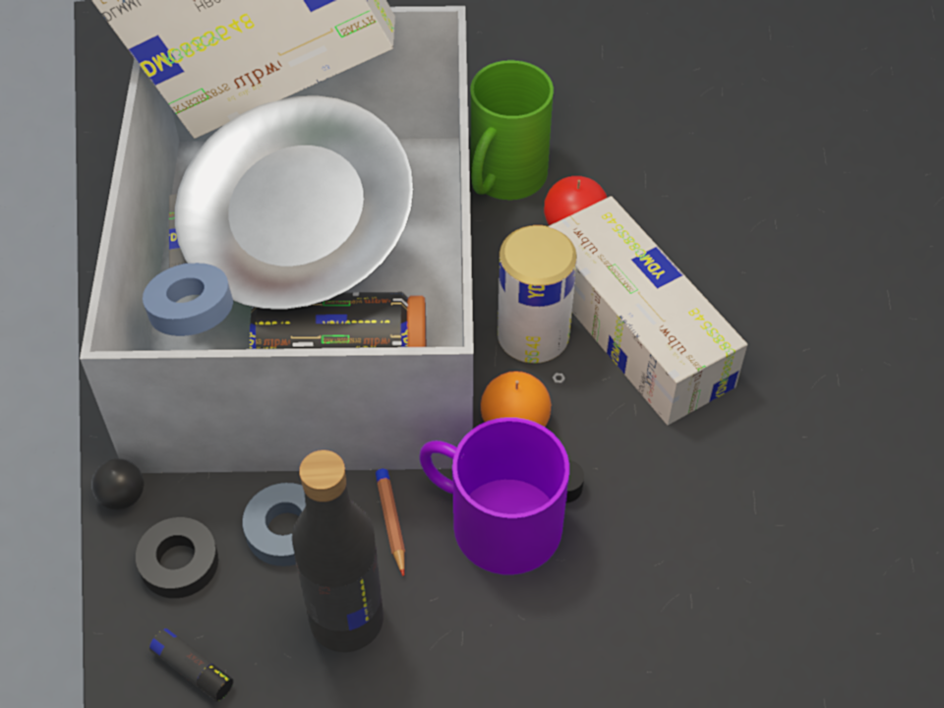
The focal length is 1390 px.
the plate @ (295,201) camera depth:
121 cm
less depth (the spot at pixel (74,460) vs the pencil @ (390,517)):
The pencil @ (390,517)
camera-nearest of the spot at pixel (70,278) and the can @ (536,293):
The can @ (536,293)
